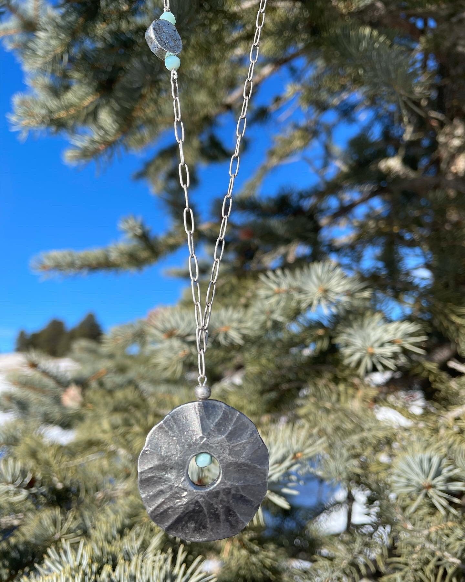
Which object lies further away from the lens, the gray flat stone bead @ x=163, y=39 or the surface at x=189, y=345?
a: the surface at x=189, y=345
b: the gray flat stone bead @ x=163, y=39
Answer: a
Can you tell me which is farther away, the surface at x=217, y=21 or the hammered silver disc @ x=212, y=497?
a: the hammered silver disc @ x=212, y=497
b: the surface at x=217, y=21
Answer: b
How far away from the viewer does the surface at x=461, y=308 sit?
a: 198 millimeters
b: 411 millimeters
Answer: a
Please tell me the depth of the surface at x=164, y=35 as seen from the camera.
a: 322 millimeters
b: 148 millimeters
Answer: b
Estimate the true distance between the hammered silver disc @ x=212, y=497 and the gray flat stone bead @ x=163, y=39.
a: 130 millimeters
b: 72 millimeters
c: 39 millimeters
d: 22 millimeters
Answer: a
